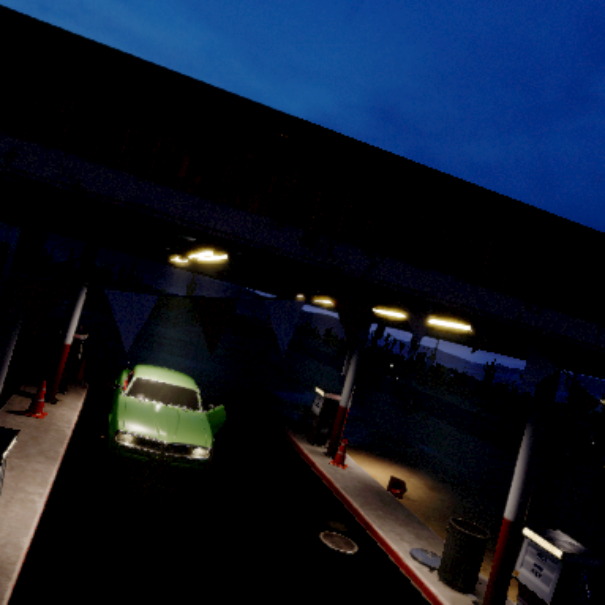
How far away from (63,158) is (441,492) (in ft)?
45.1

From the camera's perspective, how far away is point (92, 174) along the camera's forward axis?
2639 millimetres

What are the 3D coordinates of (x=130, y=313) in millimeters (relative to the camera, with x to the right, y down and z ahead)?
(-1065, 64, 3049)

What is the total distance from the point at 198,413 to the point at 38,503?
4.36 m

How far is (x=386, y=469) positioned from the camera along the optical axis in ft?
48.6

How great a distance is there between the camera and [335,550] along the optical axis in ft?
29.0

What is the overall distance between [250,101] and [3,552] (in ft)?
19.0

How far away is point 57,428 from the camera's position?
983 cm

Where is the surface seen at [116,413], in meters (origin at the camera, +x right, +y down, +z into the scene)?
(-3.59, 2.11, 9.58)

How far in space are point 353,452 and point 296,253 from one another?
542 inches

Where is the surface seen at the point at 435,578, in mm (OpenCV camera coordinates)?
(2073, 4365, 8480)

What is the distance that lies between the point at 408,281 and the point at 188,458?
24.1 ft

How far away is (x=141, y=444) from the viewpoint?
917 centimetres

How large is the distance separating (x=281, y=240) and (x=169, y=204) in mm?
690

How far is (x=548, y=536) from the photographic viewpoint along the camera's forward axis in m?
7.14

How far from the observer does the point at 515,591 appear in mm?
9453

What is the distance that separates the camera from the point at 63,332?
36.9 feet

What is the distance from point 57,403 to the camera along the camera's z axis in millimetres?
11365
